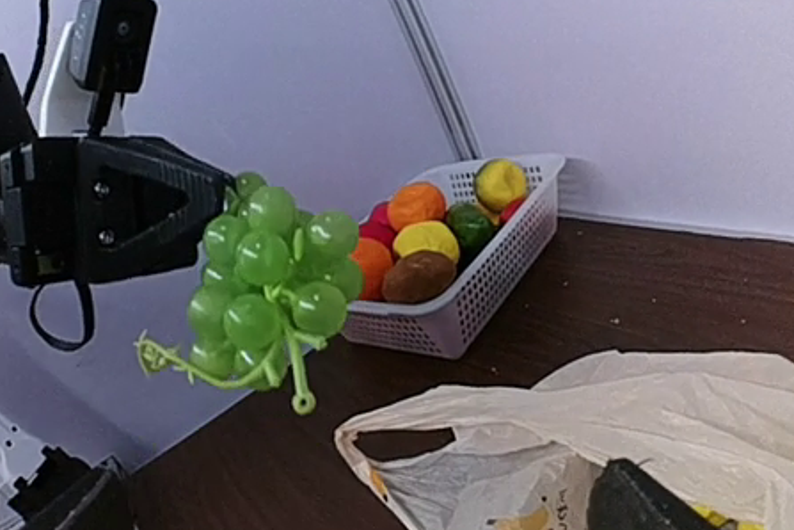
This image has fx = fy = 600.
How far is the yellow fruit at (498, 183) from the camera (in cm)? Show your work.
True size ≈ 7.1 cm
Opposite edges: (477, 197), (521, 170)
Size in the image = √((521 − 477)² + (197 − 170)²) = 52 px
Distance from the camera = focal length × true size ÷ size in the image = 600 × 7.1 ÷ 52 = 81.9 cm
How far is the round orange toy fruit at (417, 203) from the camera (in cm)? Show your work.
True size ≈ 7.0 cm
Opposite edges: (388, 211), (443, 197)
Size in the image = √((443 − 388)² + (211 − 197)²) = 57 px
Distance from the camera = focal length × true size ÷ size in the image = 600 × 7.0 ÷ 57 = 73.7 cm
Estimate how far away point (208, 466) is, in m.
0.647
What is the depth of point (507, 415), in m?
0.339
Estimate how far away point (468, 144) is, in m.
0.989
